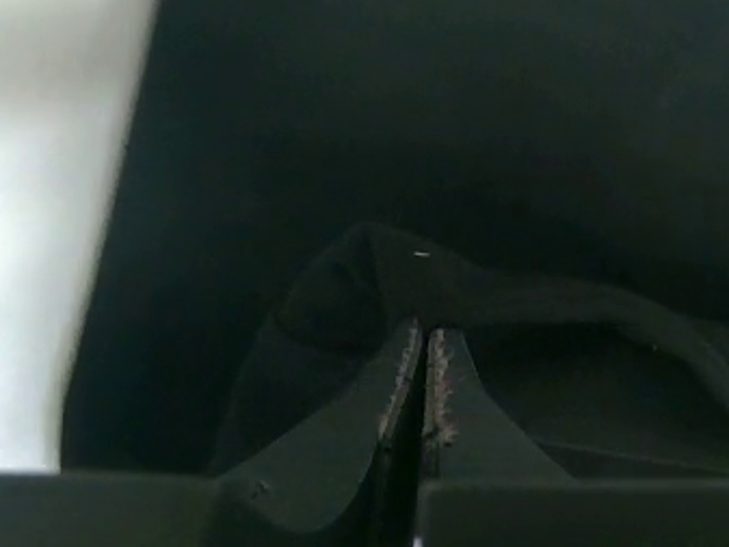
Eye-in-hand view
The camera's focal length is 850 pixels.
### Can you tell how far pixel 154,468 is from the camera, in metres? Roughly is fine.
0.22

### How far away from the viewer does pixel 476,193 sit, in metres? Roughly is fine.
0.25

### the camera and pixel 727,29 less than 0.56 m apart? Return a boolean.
true

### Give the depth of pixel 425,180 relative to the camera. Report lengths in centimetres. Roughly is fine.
24

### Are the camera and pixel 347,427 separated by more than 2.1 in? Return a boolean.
true

